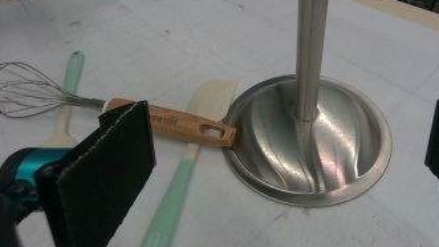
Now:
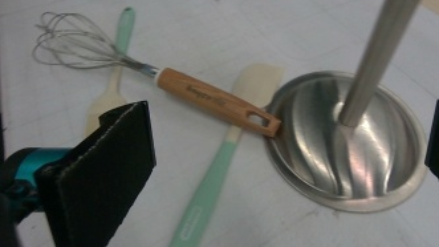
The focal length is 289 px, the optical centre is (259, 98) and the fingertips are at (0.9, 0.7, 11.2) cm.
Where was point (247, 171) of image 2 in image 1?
[208, 187]
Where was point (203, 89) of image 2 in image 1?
[153, 111]
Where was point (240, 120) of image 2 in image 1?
[195, 135]
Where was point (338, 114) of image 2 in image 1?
[294, 112]
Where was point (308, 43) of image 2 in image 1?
[260, 54]
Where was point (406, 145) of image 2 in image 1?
[369, 130]
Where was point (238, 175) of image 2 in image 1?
[198, 193]
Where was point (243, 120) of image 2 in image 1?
[197, 134]
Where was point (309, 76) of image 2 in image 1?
[265, 83]
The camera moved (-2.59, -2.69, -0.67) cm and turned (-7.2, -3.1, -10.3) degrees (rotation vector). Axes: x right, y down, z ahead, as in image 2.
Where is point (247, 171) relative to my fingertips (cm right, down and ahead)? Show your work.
Match in image 1: (208, 187)
Lens distortion: small
Without the rotation = (208, 187) rotated by (7.2, 3.1, 10.3) degrees = (214, 139)
Shift in x = 214 - 247 = -33 px
Pixels from centre = 214 - 259 = -45 px
Depth = (focal length * move right - pixels from centre * move ahead) / shift = (289 * (-2.59) - (-45) * (-0.67)) / (-33) = (-748.51 - 30.15) / (-33) = -778.66 / (-33) = 23.6 cm
Right of the camera = (x - centre x) * depth / focal length = (247 - 259) * 23.6 / 289 = -1.0 cm
Down from the camera = (y - centre y) * depth / focal length = (171 - 98) * 23.6 / 289 = 6.0 cm
Offset = (right, down, depth) - fingertips = (-1.0, 6.0, 23.6) - (0.9, 0.7, 11.2) = (-1.9, 5.3, 12.4) cm
Between the fingers? no
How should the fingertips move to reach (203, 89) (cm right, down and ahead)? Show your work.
Match in image 1: (153, 111)
Lens distortion: small
Without the rotation = (153, 111) rotated by (7.2, 3.1, 10.3) degrees = (172, 57)
Shift in y = 57 - 89 = -32 px
Pixels from centre = 57 - 98 = -41 px
Depth = (focal length * move down - pixels from centre * move ahead) / shift = (289 * (-2.69) - (-41) * (-0.67)) / (-32) = (-777.41 - 27.47) / (-32) = -804.88 / (-32) = 25.2 cm
Right of the camera = (x - centre x) * depth / focal length = (203 - 259) * 25.2 / 289 = -4.9 cm
Down from the camera = (y - centre y) * depth / focal length = (89 - 98) * 25.2 / 289 = -0.8 cm
Offset = (right, down, depth) - fingertips = (-4.9, -0.8, 25.2) - (0.9, 0.7, 11.2) = (-5.8, -1.5, 14.0) cm
Between the fingers? no
